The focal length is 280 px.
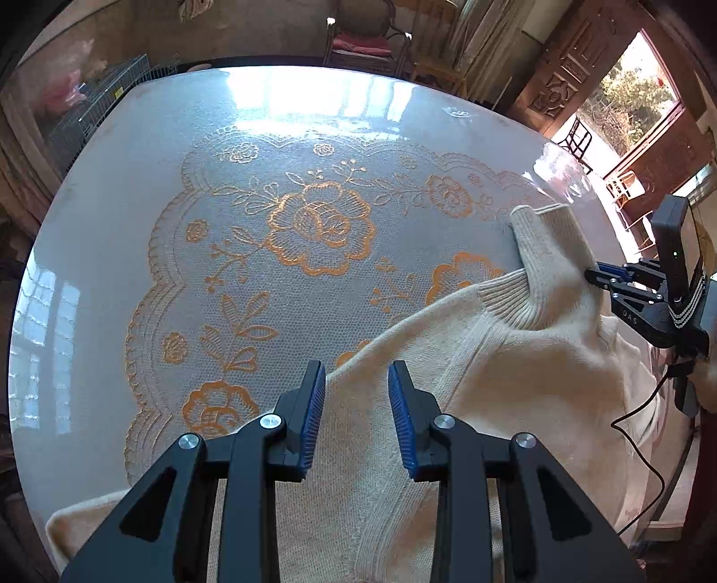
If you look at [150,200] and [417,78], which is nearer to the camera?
[150,200]

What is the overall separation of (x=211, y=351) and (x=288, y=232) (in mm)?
116

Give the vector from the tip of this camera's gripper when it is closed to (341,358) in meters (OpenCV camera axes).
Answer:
(-0.008, 0.008, 0.064)

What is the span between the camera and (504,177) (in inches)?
13.23

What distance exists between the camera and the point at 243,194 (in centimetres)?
22.8

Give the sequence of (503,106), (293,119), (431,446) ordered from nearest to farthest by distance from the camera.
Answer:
(431,446)
(293,119)
(503,106)

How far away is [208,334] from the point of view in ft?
0.60

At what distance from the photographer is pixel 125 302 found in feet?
0.56

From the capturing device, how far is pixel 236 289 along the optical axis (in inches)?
7.80

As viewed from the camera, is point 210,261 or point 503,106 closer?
point 210,261

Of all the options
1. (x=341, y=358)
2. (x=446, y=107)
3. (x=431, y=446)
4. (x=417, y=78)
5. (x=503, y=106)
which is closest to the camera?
(x=431, y=446)

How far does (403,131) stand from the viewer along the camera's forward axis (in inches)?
12.43

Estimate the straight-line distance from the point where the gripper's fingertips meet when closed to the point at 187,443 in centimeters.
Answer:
8.6

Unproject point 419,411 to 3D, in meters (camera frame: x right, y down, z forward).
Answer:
(0.021, 0.035, 0.080)

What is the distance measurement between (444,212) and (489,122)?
0.34 meters

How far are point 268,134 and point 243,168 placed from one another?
0.06 meters

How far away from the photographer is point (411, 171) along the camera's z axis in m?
0.29

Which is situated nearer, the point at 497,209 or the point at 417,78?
the point at 497,209

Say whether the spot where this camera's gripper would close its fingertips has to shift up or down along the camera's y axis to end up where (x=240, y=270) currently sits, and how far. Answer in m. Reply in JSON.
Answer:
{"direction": "up", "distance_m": 0.058}

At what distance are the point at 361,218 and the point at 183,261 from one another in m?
0.16

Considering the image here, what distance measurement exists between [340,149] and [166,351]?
26.5cm

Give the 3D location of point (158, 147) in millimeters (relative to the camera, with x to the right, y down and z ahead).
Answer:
(-232, -180, 227)

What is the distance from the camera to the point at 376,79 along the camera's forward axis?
14.49 inches

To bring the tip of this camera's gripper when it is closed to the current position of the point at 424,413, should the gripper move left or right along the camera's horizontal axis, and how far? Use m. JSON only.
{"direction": "right", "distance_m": 0.022}

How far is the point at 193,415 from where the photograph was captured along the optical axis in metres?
0.16

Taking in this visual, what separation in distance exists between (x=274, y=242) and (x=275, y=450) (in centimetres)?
18.3

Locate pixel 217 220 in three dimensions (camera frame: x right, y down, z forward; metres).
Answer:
(-0.120, -0.069, 0.214)
